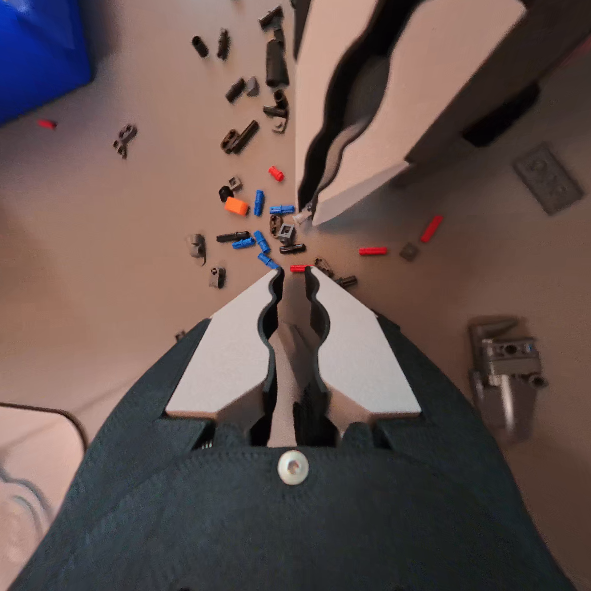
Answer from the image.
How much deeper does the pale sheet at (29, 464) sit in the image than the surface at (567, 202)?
about 11.5 centimetres
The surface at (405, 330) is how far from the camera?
about 14.6 centimetres
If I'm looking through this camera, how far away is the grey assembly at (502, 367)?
about 12.1 centimetres
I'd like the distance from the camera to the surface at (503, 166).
about 13.0 centimetres
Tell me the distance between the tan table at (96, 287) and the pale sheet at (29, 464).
about 19.1 centimetres
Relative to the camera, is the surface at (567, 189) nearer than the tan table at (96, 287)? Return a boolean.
true
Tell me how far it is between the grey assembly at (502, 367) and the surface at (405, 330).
about 4.6 centimetres
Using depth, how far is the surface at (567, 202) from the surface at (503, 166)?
about 3.4 centimetres
